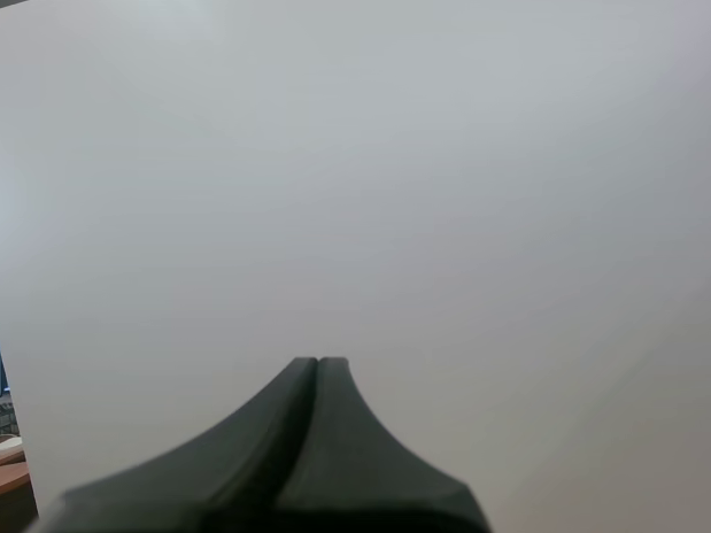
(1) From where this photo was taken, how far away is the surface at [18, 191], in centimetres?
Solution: 56.0
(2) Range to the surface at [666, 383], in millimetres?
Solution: 440
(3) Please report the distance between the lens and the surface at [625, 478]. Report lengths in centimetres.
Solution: 44.7
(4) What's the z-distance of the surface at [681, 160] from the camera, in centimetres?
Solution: 43.4
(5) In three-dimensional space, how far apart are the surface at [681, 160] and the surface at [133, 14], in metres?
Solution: 0.633
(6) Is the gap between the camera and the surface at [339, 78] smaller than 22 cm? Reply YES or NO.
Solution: NO.
